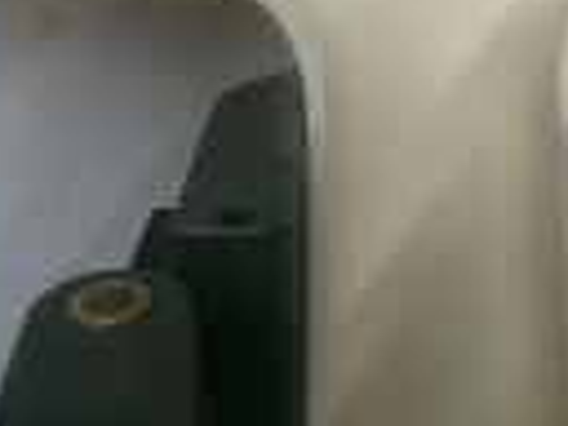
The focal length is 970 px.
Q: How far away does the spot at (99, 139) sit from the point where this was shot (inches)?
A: Roughly 4.5 in
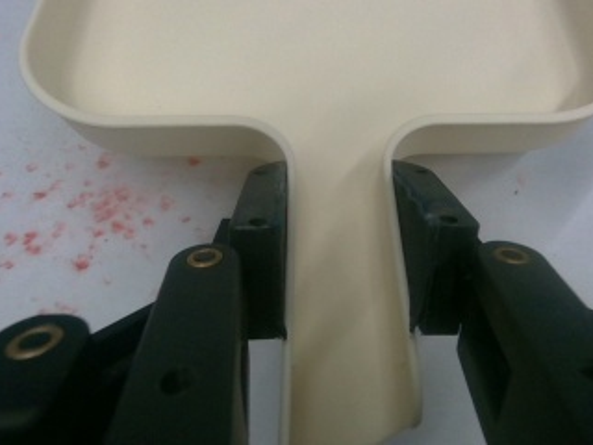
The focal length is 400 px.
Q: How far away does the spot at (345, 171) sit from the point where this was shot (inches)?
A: Roughly 4.3 in
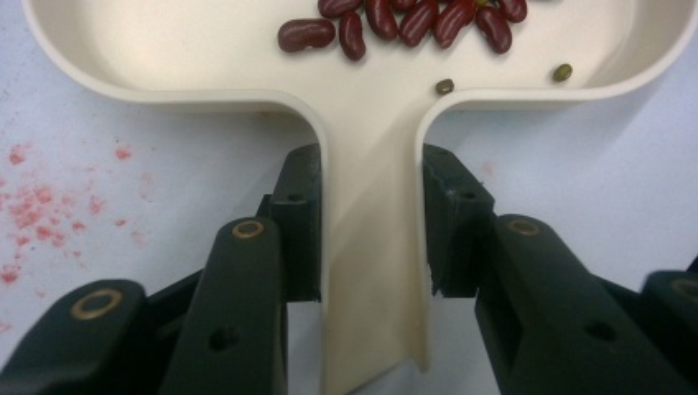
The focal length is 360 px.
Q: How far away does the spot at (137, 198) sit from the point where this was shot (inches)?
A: Roughly 4.3 in
